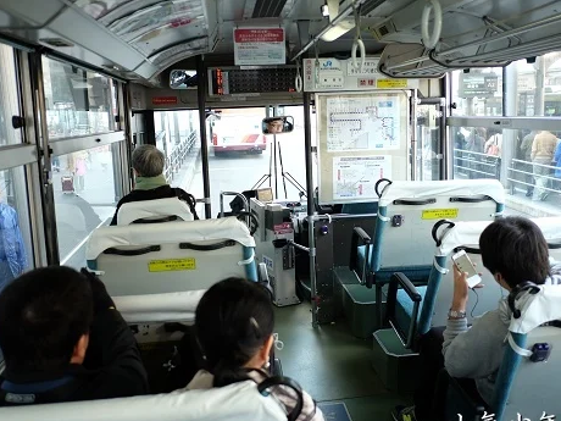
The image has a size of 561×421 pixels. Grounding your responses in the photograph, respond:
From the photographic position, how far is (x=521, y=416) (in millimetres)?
2190

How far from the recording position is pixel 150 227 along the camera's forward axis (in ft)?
9.76

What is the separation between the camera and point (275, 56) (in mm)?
5214

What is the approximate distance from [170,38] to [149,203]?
1.73 meters

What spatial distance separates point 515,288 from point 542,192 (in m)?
2.84

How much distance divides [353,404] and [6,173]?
237 centimetres

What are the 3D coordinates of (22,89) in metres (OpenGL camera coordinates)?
(-1.38, 0.64, -3.31)

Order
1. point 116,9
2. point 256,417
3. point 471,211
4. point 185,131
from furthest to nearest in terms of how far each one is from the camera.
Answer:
point 185,131 → point 471,211 → point 116,9 → point 256,417

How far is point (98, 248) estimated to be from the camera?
2968 millimetres

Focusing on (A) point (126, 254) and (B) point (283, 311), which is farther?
(B) point (283, 311)

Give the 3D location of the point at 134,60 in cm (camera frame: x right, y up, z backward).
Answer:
(-108, 112, -460)

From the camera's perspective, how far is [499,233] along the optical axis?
2.35 meters

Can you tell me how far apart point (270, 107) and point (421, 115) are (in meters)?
1.65

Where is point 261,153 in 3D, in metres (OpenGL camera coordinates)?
(-0.22, 0.68, -7.31)

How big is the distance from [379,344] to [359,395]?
375 millimetres

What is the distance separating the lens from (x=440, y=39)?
161 inches

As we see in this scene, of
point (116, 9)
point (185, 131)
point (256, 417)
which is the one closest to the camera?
point (256, 417)

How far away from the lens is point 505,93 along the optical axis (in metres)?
5.25

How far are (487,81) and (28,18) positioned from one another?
4367 mm

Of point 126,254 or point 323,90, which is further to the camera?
point 323,90

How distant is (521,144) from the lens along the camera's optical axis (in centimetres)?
496

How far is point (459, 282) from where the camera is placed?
2.66 metres

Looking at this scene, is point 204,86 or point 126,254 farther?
point 204,86
